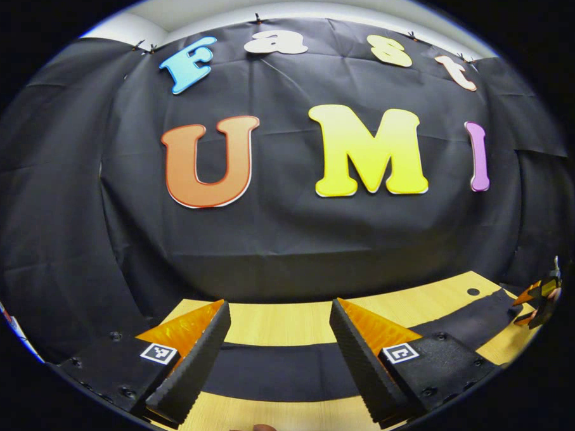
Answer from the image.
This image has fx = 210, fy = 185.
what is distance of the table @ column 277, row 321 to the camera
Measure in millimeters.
479mm
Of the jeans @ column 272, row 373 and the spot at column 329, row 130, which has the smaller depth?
the jeans @ column 272, row 373
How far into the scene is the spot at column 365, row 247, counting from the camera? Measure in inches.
20.7in
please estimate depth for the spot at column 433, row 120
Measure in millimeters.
462mm
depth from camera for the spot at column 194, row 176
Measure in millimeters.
517mm
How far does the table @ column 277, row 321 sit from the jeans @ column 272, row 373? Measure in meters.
0.199m
